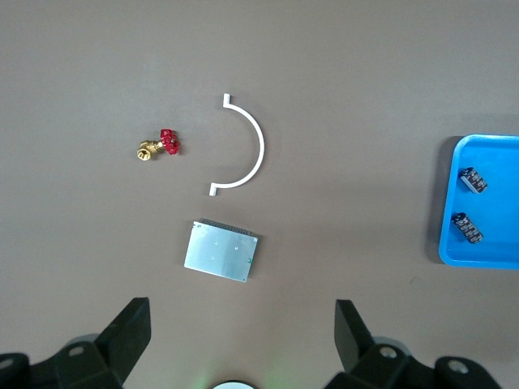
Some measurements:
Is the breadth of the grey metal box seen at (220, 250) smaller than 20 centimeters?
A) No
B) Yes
B

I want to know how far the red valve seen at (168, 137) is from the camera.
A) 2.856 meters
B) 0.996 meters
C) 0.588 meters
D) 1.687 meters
C

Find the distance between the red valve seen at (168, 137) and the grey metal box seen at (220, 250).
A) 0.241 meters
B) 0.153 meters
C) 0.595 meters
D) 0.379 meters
A

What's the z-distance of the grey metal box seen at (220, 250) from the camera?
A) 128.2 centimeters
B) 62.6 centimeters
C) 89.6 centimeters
B

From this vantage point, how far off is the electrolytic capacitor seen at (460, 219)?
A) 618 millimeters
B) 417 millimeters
A

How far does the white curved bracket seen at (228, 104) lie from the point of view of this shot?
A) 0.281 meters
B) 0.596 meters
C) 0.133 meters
B

